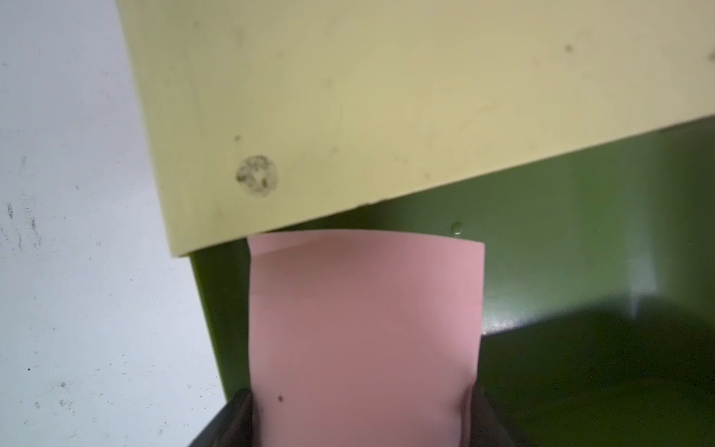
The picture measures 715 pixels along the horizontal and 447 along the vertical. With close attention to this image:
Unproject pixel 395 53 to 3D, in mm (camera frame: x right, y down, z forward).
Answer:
(9, -37, 72)

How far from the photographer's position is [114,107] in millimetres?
309

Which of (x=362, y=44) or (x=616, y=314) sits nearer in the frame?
(x=362, y=44)

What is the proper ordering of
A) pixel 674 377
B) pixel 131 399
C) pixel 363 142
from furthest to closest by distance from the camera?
pixel 131 399 → pixel 674 377 → pixel 363 142

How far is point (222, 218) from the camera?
7.2cm

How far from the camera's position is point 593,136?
0.233 ft

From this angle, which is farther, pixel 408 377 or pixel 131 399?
pixel 131 399

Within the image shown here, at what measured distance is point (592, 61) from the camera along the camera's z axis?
0.236ft

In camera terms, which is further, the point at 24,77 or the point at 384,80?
the point at 24,77

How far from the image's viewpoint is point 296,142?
72 mm

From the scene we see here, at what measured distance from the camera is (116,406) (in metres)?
0.29

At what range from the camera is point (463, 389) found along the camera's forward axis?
3.31 inches

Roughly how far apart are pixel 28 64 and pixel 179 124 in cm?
38.5

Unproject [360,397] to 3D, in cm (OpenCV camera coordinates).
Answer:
(0.1, 4.3, 8.1)

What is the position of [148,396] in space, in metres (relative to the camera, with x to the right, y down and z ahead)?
(-0.191, 0.149, 0.290)

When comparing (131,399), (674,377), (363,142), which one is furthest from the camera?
(131,399)

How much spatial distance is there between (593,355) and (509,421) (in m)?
0.10

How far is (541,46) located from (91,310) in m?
0.38

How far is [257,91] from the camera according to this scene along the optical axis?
73mm

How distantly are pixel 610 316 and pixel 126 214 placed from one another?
379 mm

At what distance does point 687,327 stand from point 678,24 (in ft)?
0.42

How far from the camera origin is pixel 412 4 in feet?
0.24
